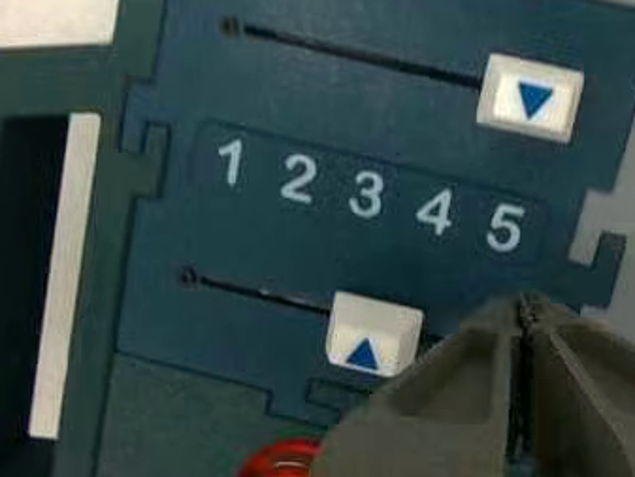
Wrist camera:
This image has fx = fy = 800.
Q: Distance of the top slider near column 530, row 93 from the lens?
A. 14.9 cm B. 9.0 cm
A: A
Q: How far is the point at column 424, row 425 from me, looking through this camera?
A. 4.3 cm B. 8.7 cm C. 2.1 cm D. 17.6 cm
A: B
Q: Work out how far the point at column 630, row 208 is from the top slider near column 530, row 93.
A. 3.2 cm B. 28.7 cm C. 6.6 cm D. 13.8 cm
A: A
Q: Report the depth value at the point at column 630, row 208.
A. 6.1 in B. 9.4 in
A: A
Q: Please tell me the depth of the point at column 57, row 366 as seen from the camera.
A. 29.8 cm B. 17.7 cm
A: A
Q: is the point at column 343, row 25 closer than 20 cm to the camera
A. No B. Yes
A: B
